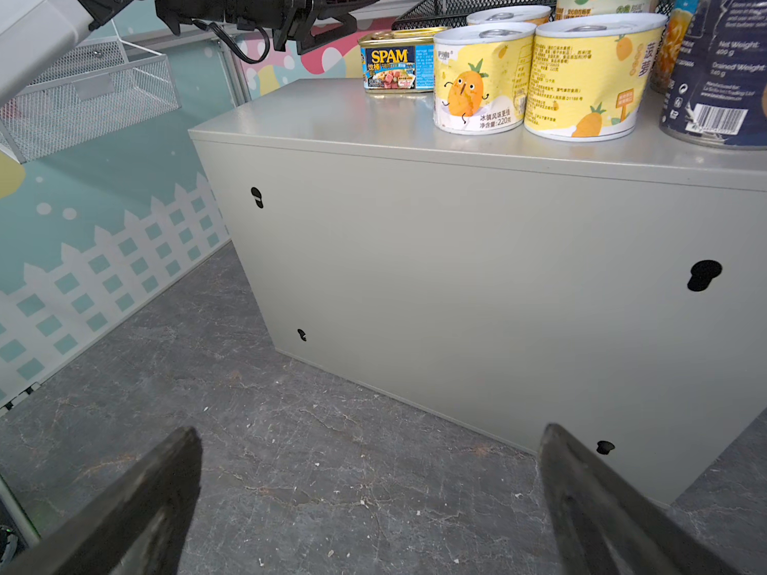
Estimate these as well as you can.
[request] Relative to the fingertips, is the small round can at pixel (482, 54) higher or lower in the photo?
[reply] higher
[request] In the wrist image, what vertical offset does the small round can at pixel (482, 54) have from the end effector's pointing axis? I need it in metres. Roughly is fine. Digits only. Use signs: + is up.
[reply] 0.10
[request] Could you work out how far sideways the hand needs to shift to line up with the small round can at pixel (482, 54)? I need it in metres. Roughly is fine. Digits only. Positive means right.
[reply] 0.08
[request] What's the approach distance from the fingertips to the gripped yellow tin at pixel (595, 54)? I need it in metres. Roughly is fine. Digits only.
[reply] 0.18
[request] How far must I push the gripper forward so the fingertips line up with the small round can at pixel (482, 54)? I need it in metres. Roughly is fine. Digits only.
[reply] 0.21
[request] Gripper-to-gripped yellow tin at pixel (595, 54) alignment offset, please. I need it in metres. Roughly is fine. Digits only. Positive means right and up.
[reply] [0.14, 0.09]
